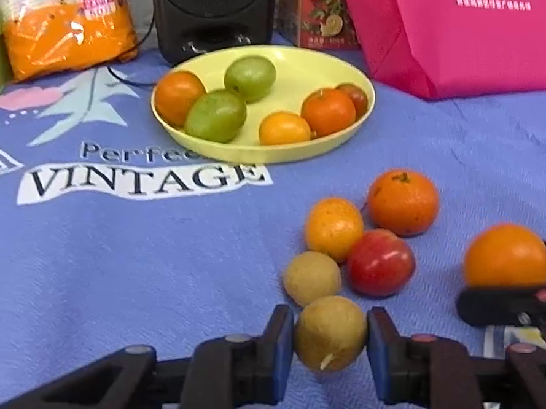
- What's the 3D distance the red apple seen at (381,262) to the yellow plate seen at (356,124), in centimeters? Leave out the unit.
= 14.7
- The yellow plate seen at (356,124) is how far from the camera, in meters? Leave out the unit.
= 0.327
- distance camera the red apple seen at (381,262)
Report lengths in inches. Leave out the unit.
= 8.1
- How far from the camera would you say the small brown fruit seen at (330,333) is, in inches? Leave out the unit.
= 5.5
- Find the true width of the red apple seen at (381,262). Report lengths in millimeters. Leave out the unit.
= 30
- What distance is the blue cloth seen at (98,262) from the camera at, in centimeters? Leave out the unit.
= 21.2
